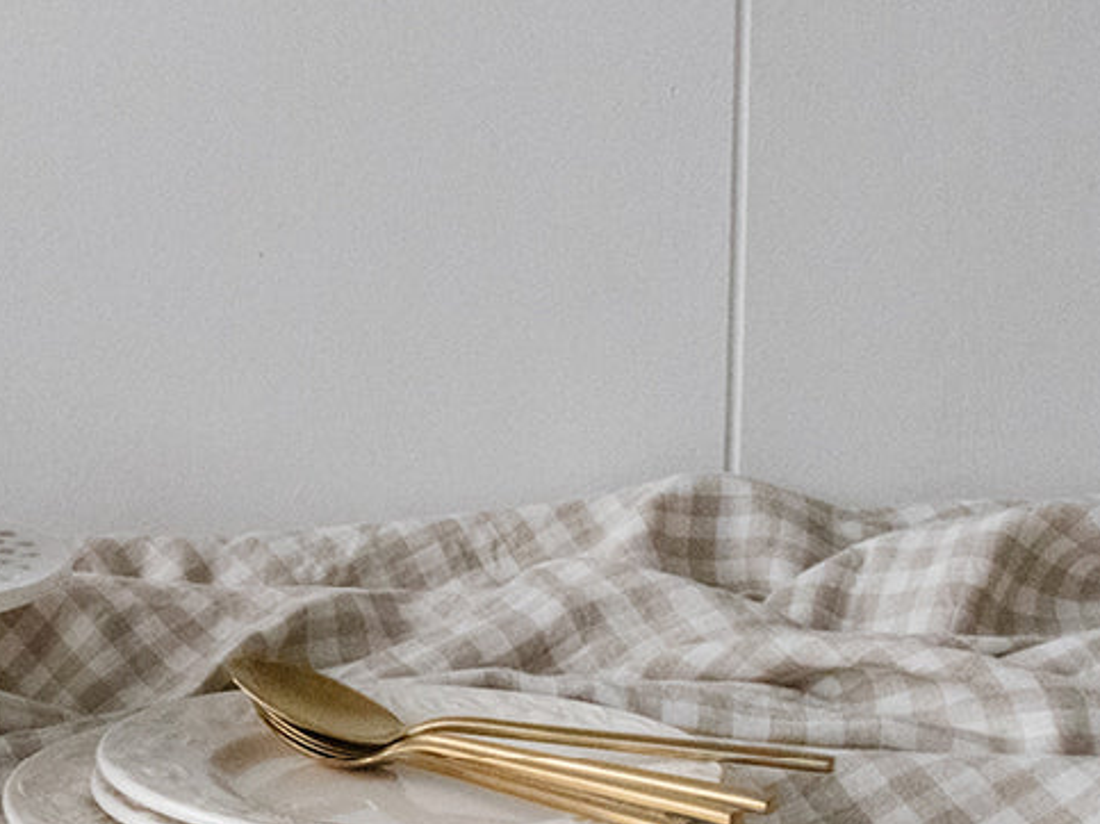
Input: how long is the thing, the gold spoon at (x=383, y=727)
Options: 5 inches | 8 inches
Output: 8 inches
